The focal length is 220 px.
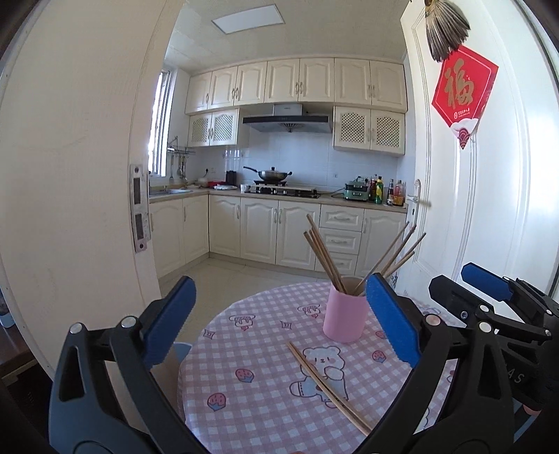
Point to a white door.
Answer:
[489, 210]

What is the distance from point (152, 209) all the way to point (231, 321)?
145.8cm

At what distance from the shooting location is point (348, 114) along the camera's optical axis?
1.95 meters

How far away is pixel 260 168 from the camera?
258.6 centimetres

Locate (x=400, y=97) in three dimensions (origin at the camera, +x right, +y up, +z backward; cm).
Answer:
(117.7, 116.9, -166.8)

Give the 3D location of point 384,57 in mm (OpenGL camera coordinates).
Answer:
(1060, 1621, -1589)

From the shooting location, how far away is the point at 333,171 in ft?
7.75

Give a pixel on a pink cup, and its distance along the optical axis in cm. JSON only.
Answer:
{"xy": [344, 309], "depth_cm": 32.7}

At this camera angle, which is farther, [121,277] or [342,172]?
[342,172]

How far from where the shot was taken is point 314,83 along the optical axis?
1885 mm

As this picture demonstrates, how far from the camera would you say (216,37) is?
1.48 metres

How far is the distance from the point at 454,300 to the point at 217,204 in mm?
2286

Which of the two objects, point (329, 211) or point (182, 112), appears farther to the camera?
point (182, 112)

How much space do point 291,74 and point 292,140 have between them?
789 mm

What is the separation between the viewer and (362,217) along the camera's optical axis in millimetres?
1841

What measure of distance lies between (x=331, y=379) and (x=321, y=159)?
7.646 feet

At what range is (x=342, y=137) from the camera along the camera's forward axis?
6.613 feet

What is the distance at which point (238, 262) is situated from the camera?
228.7 cm

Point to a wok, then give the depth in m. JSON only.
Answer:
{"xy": [271, 174], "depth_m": 2.243}

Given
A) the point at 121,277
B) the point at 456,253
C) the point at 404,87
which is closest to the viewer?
the point at 121,277
